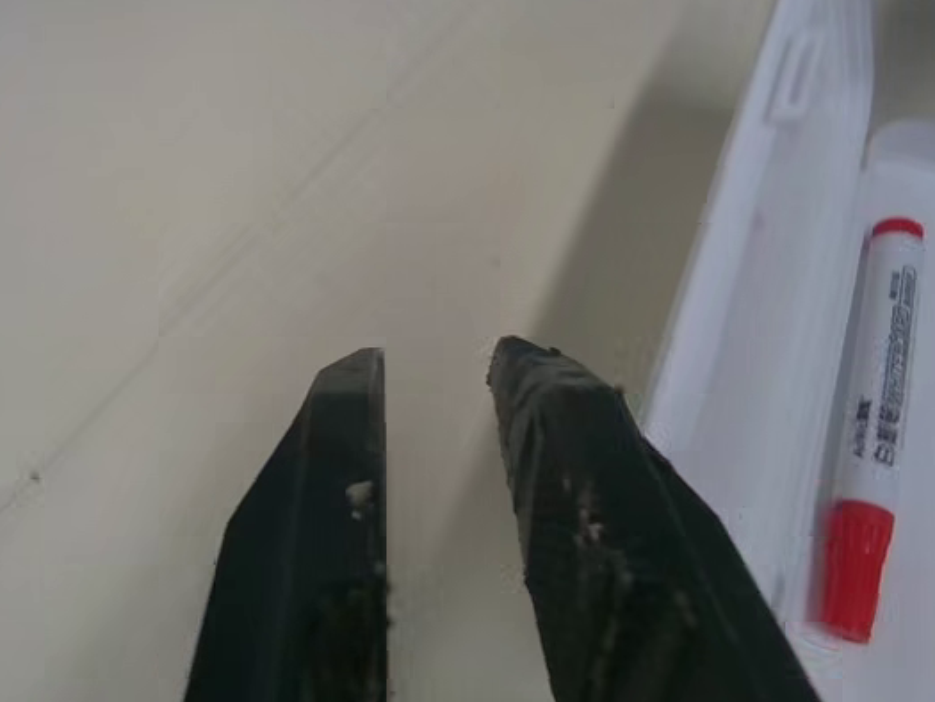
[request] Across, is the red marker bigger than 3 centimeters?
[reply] No.
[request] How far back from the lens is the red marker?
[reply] Around 17 centimeters.
